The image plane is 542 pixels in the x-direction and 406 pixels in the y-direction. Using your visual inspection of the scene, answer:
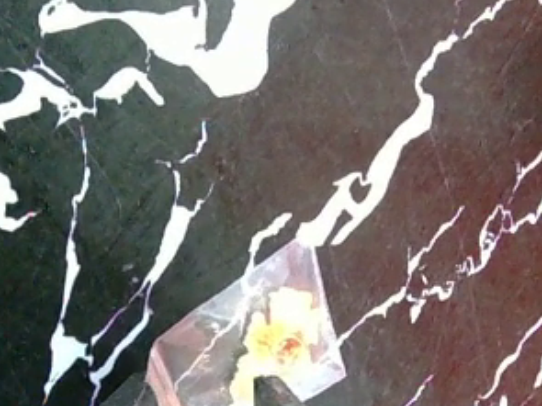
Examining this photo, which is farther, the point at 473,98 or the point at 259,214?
the point at 473,98

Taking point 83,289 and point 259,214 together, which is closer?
point 83,289

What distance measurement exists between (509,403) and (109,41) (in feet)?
0.573

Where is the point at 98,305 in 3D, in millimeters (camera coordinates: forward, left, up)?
(138, 34, -20)

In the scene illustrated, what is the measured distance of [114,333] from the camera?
0.141m

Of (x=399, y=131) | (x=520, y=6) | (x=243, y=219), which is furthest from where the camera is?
(x=520, y=6)

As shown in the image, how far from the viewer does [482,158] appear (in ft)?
0.672

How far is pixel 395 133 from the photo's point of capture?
0.599 ft

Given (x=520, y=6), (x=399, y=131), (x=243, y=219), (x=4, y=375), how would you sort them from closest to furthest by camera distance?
(x=4, y=375) < (x=243, y=219) < (x=399, y=131) < (x=520, y=6)

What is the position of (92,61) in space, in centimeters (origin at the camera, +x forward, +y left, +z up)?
(13.2, 3.2, 2.5)

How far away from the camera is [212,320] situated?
0.507 feet

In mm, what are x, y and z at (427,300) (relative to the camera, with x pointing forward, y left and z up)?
(199, -43, -27)

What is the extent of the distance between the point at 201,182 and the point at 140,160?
15 mm

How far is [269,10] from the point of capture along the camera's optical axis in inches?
6.08

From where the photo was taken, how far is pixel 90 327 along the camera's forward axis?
0.137 metres

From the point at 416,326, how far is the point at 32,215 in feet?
0.372

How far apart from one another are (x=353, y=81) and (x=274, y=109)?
2.4 centimetres

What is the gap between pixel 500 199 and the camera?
213 mm

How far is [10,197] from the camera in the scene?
125mm

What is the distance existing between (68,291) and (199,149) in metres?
0.039

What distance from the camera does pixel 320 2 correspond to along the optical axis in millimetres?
163

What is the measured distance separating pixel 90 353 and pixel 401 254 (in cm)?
8.8

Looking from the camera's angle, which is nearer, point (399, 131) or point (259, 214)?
point (259, 214)
